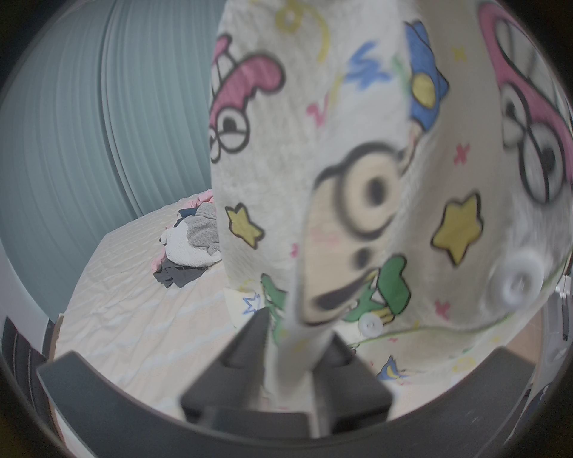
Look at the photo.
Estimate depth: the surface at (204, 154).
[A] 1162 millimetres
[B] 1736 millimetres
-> A
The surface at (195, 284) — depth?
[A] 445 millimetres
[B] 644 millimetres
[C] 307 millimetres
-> C
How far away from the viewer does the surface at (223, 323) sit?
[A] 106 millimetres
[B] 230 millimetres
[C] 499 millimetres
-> B
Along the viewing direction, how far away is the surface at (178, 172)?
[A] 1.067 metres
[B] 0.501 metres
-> A
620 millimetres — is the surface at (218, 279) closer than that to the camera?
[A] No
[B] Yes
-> B
